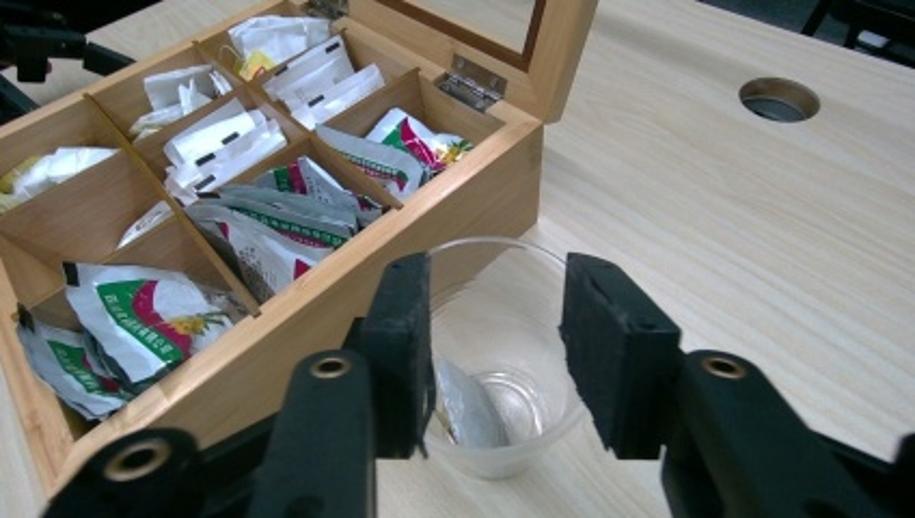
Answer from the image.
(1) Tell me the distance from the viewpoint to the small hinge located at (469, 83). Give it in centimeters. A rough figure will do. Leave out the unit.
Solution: 24
